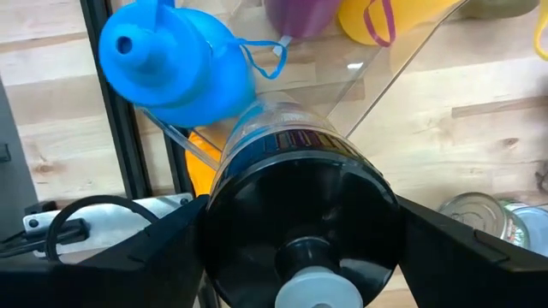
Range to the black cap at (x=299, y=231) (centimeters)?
8.2 centimeters
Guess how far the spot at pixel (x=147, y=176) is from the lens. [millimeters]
319 millimeters
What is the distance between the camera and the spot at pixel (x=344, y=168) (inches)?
3.1 inches
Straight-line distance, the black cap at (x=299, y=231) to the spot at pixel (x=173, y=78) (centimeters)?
8.3 centimeters
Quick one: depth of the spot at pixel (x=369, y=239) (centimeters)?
8.6 centimeters
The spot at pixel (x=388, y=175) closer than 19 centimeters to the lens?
No
